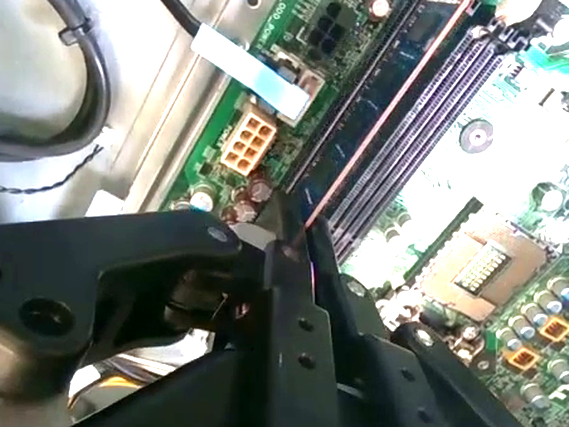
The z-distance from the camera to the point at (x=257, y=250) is 12.0 centimetres.
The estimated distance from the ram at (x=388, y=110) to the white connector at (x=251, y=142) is 4.2 centimetres.
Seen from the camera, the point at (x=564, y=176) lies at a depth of 17.9 centimetres.
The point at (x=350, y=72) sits 15.7 centimetres from the camera.
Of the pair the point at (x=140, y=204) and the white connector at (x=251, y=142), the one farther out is the point at (x=140, y=204).
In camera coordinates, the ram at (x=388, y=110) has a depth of 14.0 centimetres.
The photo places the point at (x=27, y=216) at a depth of 18.4 centimetres.
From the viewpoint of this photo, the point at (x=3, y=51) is 16.3 centimetres away.
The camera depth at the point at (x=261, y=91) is 14.0 centimetres.
